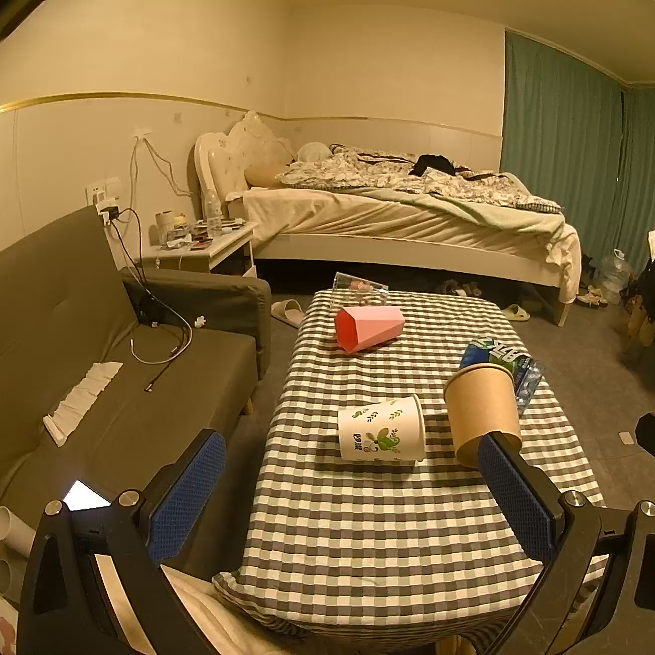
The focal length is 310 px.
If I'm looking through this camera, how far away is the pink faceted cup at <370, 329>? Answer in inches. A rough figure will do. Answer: Around 17 in
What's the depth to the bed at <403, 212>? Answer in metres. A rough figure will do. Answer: Around 1.38 m
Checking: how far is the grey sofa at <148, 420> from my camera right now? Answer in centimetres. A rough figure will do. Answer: Around 57 cm
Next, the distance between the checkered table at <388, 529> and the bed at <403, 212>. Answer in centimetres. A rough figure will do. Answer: Around 141 cm
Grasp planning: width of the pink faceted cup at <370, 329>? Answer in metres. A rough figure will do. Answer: Around 0.06 m
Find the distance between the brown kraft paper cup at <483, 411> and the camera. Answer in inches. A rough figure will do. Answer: Around 11 in
